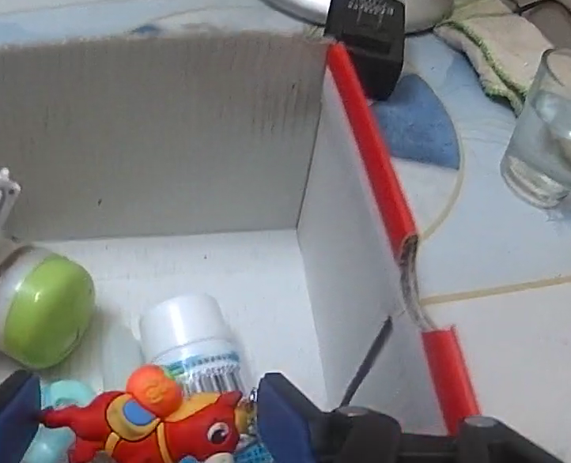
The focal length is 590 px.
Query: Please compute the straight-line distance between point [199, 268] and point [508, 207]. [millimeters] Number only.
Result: 184
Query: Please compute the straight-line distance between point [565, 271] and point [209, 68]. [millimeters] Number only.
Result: 222
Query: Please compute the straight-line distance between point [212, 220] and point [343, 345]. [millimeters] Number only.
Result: 94
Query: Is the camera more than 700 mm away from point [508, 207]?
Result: No.
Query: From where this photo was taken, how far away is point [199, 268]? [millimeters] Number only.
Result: 271
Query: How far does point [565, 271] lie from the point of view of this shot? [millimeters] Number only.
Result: 305
